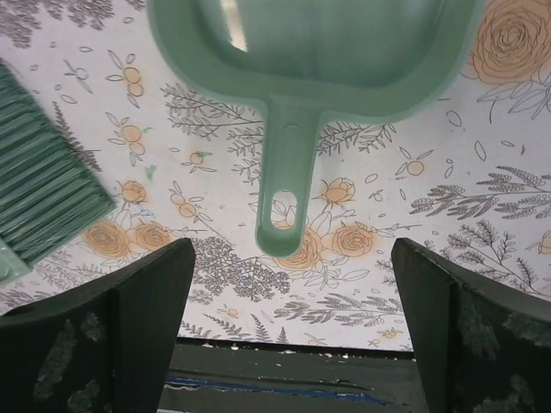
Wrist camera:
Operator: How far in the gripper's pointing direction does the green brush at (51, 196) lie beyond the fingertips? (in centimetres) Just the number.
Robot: 6.9
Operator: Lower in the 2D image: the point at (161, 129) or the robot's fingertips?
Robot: the robot's fingertips
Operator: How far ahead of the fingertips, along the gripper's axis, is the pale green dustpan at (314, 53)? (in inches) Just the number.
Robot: 3.6
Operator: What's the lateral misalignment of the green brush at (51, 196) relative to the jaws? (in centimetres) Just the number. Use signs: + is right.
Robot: -15.5
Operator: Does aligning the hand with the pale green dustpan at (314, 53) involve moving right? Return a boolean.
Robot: true
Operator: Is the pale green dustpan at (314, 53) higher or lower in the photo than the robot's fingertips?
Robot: higher
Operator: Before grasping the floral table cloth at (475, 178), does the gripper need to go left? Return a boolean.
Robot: false
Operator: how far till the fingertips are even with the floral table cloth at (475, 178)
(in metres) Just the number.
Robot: 0.059
